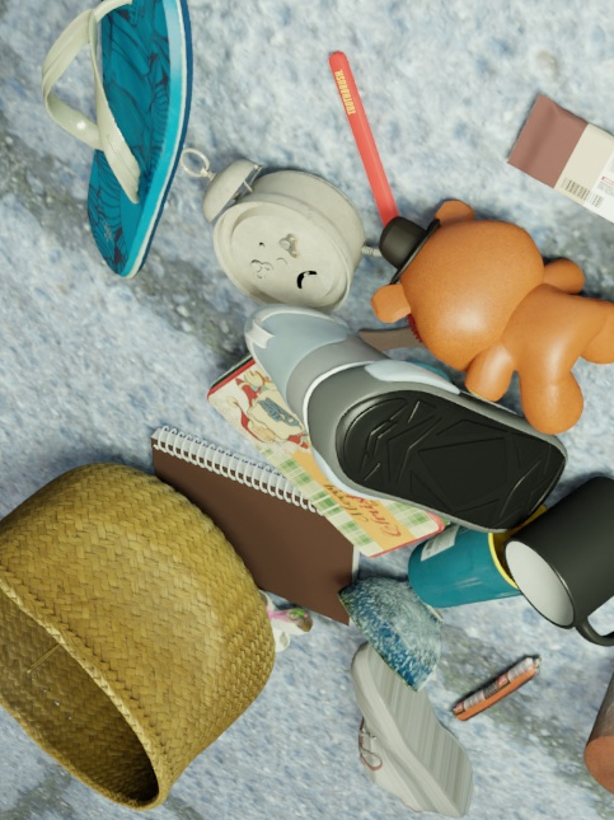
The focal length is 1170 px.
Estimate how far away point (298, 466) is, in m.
0.920
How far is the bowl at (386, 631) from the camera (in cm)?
103.9
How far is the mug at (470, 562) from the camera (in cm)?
94.6
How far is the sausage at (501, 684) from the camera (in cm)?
109.0
